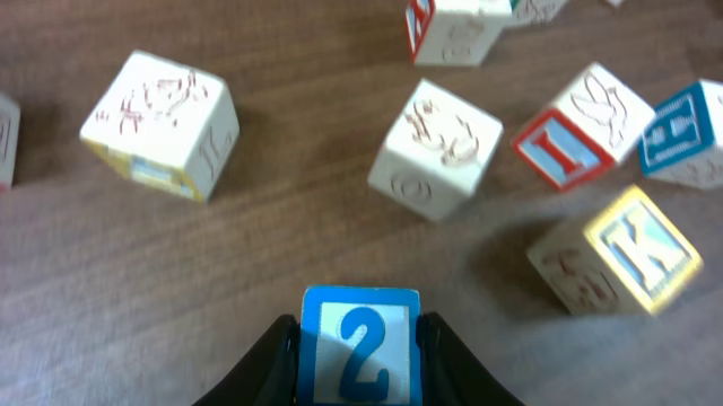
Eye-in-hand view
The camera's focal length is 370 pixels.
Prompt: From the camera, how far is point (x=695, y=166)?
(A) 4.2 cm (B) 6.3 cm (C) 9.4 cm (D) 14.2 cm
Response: (D) 14.2 cm

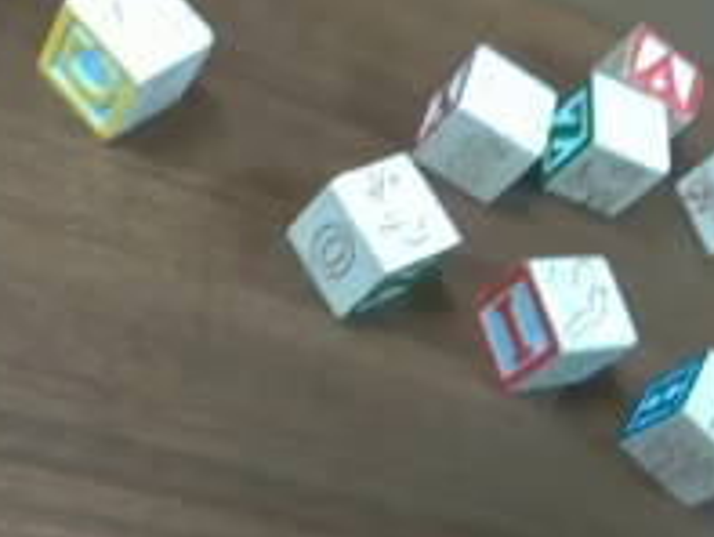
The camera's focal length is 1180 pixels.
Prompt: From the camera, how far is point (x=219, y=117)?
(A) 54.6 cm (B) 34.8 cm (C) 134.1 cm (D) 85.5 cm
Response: (B) 34.8 cm

